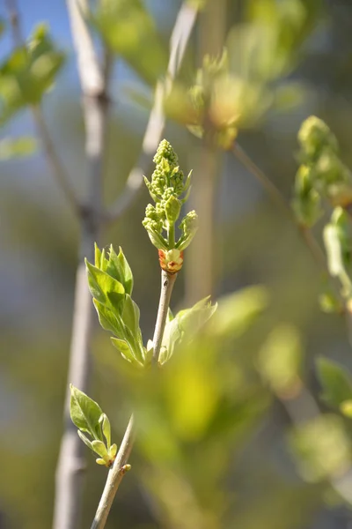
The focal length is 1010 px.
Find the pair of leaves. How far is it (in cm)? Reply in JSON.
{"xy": [116, 302], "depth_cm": 29.7}
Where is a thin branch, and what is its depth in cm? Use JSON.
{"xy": [129, 430], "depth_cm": 26.2}
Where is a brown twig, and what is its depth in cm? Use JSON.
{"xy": [281, 204], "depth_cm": 44.4}
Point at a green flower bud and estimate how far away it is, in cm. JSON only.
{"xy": [167, 201], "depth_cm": 27.0}
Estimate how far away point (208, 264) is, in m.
0.256
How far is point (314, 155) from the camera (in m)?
0.397
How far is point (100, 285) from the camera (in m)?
0.295
